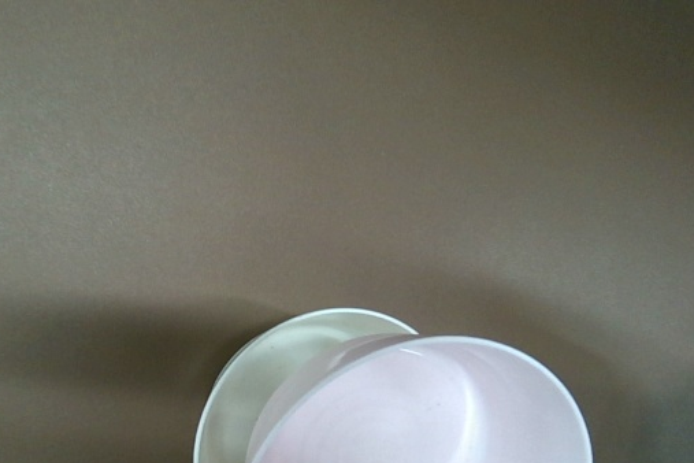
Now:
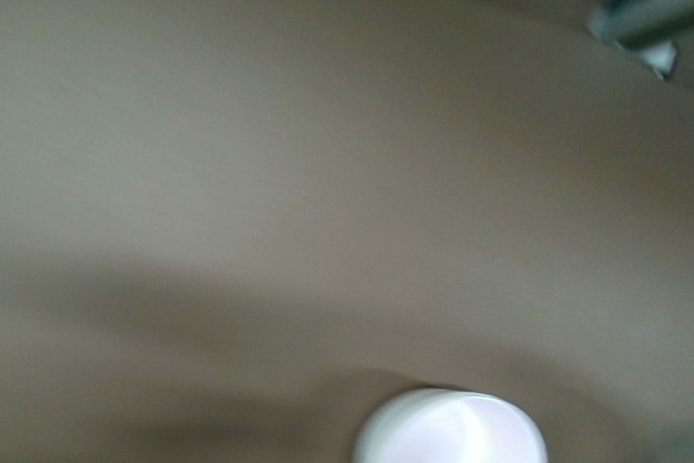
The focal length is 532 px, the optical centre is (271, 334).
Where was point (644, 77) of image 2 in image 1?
out of view
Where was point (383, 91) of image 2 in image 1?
out of view
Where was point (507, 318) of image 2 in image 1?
[399, 246]
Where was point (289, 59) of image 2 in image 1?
out of view
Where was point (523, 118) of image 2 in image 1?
out of view
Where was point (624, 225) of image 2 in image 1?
[544, 114]
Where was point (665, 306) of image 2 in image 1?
[608, 225]
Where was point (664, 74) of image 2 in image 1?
out of view
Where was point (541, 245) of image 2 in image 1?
[435, 142]
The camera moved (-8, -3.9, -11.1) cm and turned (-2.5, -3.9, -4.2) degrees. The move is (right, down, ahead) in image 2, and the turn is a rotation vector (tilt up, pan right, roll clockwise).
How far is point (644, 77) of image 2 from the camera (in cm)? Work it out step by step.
Match in image 1: out of view, so can't triangulate
Depth ≈ 35.1 cm
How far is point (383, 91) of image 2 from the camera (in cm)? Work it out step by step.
Match in image 1: out of view, so can't triangulate
Depth ≈ 31.9 cm
